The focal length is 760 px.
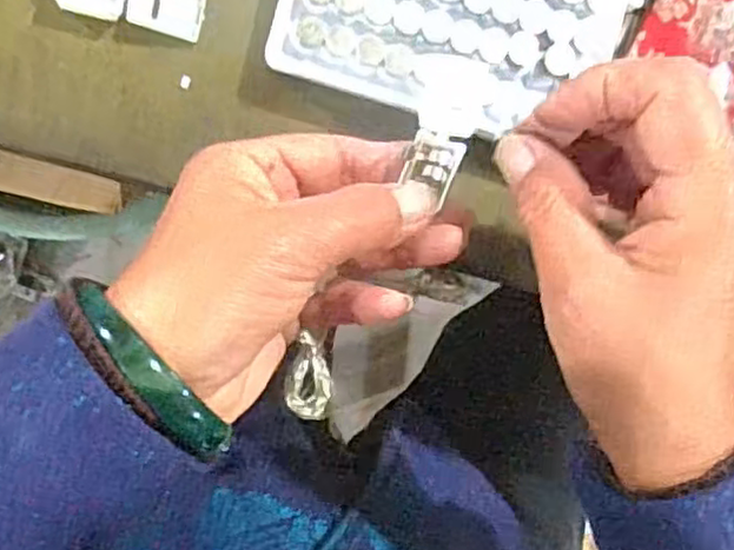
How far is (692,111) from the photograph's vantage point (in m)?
0.223

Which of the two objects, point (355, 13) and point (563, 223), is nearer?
point (563, 223)

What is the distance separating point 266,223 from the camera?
9.62 inches

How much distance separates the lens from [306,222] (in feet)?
0.813

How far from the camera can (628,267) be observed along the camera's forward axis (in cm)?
23.5

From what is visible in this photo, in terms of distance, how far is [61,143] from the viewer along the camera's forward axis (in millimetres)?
301

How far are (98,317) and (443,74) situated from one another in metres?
0.162

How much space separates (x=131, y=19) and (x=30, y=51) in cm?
4.1

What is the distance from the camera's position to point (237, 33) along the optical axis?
1.033 feet

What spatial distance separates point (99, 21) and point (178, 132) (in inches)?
1.93

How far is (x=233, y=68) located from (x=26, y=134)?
8.3 cm

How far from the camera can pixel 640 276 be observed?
233mm

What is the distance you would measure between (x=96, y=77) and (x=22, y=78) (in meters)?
0.027

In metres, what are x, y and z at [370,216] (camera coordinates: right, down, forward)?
(0.001, -0.017, 0.256)

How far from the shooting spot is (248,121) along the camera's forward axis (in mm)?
315

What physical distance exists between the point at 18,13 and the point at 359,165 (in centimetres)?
14.2

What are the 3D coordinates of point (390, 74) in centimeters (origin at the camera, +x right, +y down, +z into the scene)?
(0.8, -7.4, 30.9)

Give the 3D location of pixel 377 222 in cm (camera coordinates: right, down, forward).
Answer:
(0.3, -1.5, 25.7)

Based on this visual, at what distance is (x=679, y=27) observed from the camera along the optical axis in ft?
1.077
